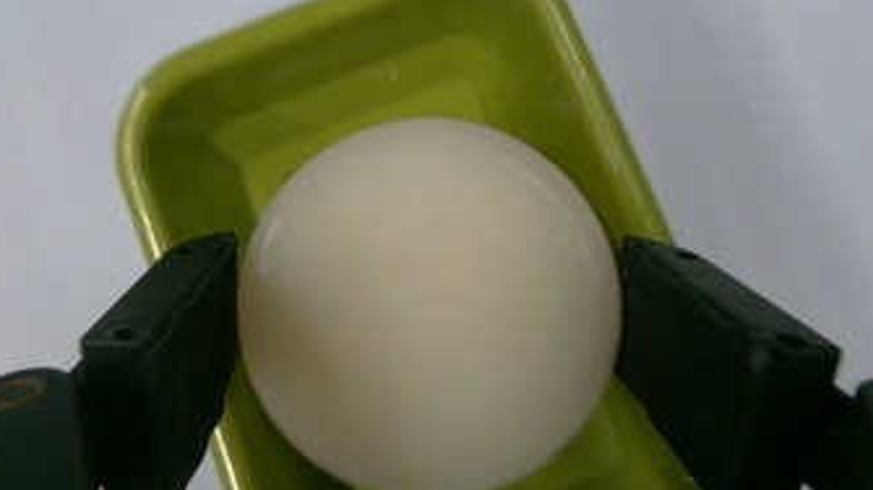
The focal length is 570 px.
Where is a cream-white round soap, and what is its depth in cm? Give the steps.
Pixel: (428, 285)
Opposite edges: (241, 311), (618, 311)
Apparent size = 618 - 241 = 377 px
Physical size ~ 5.3 cm
Distance from the camera = focal length * physical size / apparent size = 570 * 5.3 / 377 = 8.0 cm
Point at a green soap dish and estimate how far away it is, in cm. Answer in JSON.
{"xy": [444, 37], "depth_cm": 12.6}
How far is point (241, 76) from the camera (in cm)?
11.6
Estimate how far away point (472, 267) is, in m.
0.07
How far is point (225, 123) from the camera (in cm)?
12.8
